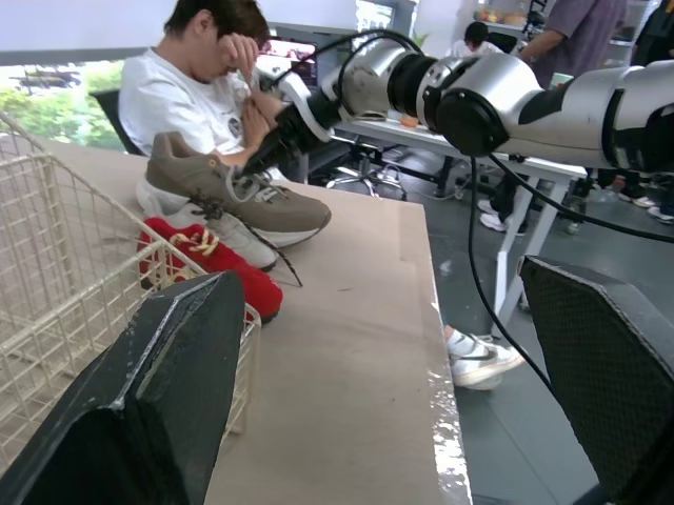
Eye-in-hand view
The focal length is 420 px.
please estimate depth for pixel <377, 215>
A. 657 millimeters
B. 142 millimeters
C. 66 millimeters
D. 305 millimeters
A
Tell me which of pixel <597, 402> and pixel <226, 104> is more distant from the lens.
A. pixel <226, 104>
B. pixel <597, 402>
A
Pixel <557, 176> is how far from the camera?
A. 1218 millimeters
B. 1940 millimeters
A
